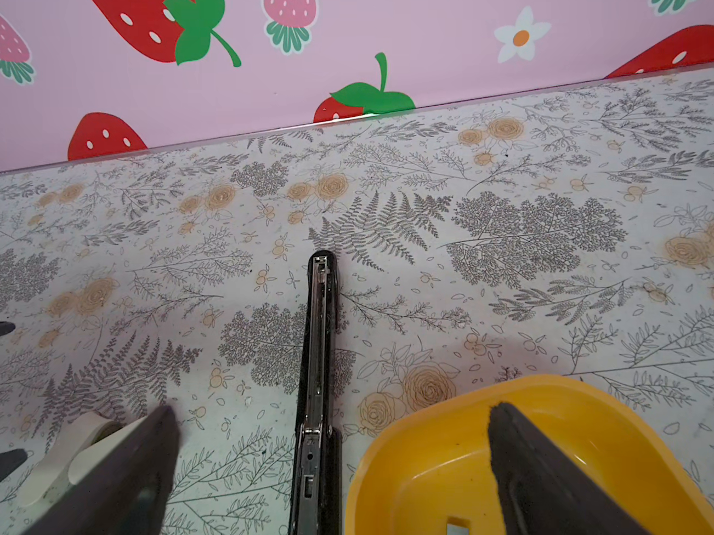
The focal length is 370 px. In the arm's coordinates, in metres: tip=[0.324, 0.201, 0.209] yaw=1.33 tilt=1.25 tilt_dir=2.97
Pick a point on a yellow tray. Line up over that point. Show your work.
Yellow tray: at (423, 482)
Where the gripper would land: (401, 526)
Gap right in the picture ≈ 0.017 m
Gap up in the picture ≈ 0.020 m
Picture right, in the arm's axes = (cos(yaw), sin(yaw)) = (cos(1.33), sin(1.33)) = (0.238, 0.971)
Picture up, in the arm's axes = (-sin(yaw), cos(yaw)) = (-0.971, 0.238)
Move = gap right × picture right + gap up × picture up = 0.017 × (0.238, 0.971) + 0.020 × (-0.971, 0.238) = (-0.015, 0.021) m
Target = tip + move = (0.324, 0.201) + (-0.015, 0.021) = (0.309, 0.222) m
Length of the move = √((-0.015)² + 0.021²) = 0.026 m
Lined up already (within 0.02 m)? 0.026 ≥ 0.02, so no
